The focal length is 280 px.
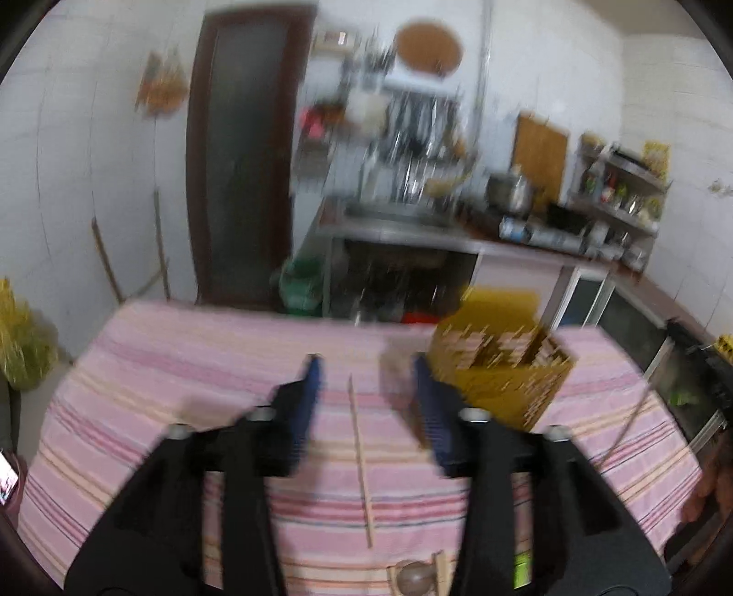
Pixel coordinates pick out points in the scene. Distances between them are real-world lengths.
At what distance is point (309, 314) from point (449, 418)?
127.2cm

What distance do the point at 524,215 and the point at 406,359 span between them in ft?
3.551

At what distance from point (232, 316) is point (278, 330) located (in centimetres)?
9.0

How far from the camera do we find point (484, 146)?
52.03 inches

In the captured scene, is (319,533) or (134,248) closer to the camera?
(319,533)

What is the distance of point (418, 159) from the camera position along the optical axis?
1.246 metres

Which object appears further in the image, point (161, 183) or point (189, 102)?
point (161, 183)

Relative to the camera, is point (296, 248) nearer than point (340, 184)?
No

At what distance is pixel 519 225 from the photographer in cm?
105.5

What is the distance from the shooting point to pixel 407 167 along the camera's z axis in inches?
51.48

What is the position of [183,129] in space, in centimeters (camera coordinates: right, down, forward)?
(-101.0, -90.1, 113.0)

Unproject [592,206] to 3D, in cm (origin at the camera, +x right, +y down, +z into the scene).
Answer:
(158.3, -60.6, 144.8)

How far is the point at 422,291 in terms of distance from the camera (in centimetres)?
144.6

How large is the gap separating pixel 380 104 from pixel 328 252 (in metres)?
0.755

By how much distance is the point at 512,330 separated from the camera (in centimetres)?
29.8

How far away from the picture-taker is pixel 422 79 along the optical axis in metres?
1.104

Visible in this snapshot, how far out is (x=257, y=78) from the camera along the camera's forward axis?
106.9 cm

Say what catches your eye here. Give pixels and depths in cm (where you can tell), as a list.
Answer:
- striped tablecloth (183, 367): 31.9 cm
- spoon (415, 577)
- yellow perforated utensil caddy (499, 367)
- wooden chopstick (359, 458): 26.3 cm
